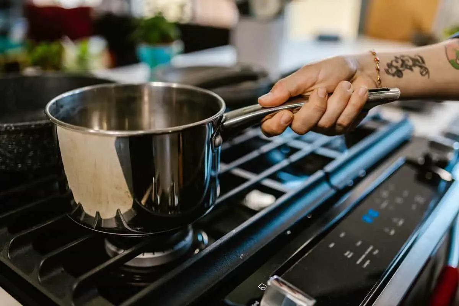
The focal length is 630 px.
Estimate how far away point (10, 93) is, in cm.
88.1
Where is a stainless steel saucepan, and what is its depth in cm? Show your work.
Position in the image: (150, 151)
Endpoints: (64, 170), (397, 96)
Span in the image = sqrt((397 - 64)^2 + (170 - 96)^2) = 341 px
Real span ≈ 32.7 cm
Distance = focal length * real span / span in the image = 630 * 32.7 / 341 = 60.4 cm
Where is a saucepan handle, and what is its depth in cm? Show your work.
Position in the image: (293, 104)
Endpoints: (222, 121), (399, 93)
Span in the image = sqrt((399 - 222)^2 + (121 - 93)^2) = 179 px
Real span ≈ 18.1 cm
Distance = focal length * real span / span in the image = 630 * 18.1 / 179 = 63.7 cm
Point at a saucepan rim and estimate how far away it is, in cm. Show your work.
Position in the image: (139, 131)
Endpoints: (44, 112), (225, 108)
Span in the image = sqrt((225 - 44)^2 + (112 - 108)^2) = 181 px
Real span ≈ 16.9 cm
Distance = focal length * real span / span in the image = 630 * 16.9 / 181 = 58.8 cm
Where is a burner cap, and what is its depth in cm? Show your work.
Position in the image: (156, 250)
Endpoints: (107, 253), (190, 245)
Span in the image = sqrt((190 - 107)^2 + (253 - 245)^2) = 83 px
Real span ≈ 8.8 cm
Distance = focal length * real span / span in the image = 630 * 8.8 / 83 = 66.8 cm
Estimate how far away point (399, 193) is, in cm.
80.4
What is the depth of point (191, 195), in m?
0.614
